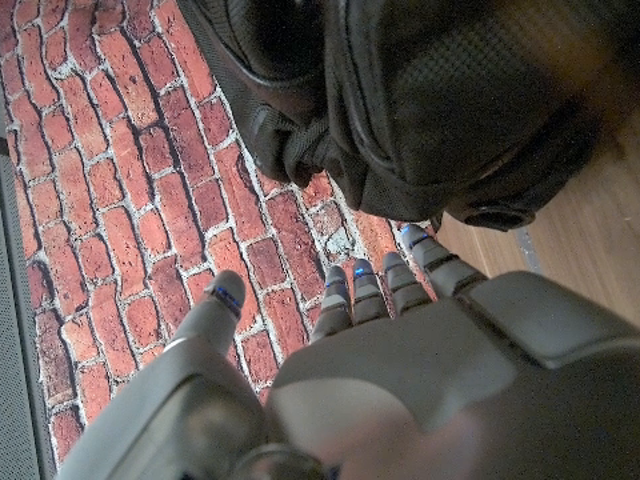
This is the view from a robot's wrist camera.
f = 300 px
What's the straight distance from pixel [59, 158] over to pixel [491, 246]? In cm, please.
83.7 cm
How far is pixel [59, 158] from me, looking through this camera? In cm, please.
66.0 cm
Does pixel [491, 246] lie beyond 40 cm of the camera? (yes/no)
No
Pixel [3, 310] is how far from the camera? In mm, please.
1179 mm
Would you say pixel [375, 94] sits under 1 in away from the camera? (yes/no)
No
